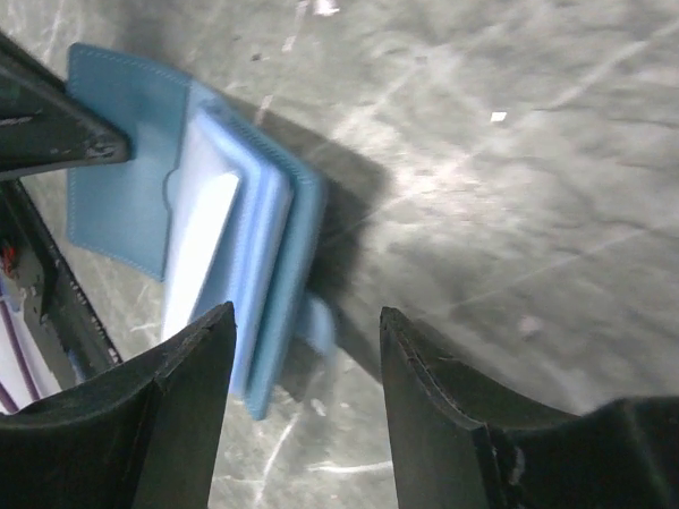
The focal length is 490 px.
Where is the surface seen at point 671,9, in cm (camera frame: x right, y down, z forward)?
(6.4, -4.8, 9.7)

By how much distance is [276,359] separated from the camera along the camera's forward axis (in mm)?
179

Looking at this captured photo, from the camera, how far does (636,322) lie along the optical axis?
0.112 metres

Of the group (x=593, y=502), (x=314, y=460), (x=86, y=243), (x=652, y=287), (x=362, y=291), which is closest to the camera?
(x=593, y=502)

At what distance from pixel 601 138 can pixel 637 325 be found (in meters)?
0.043

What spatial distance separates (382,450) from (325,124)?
0.374 feet

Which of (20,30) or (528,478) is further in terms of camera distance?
(20,30)

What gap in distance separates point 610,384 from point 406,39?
0.337ft

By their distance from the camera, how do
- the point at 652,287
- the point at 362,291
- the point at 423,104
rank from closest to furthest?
the point at 652,287
the point at 423,104
the point at 362,291

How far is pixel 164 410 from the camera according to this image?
0.269ft

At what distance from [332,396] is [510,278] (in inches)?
3.42

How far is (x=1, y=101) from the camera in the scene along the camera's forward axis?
0.645 ft

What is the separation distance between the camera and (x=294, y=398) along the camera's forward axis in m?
0.201

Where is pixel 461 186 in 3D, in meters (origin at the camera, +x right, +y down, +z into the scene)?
(0.033, -0.018, 0.133)

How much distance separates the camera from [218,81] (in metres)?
0.194

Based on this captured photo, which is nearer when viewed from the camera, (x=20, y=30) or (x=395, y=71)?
(x=395, y=71)

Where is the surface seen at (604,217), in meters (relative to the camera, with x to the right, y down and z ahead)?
(0.059, -0.008, 0.112)

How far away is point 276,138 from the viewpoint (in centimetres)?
17.8

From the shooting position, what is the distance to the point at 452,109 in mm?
131

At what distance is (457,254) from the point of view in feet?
0.454

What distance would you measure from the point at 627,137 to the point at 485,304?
53 millimetres

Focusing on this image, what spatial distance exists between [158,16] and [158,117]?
0.143 feet

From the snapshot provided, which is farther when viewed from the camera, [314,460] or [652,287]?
[314,460]
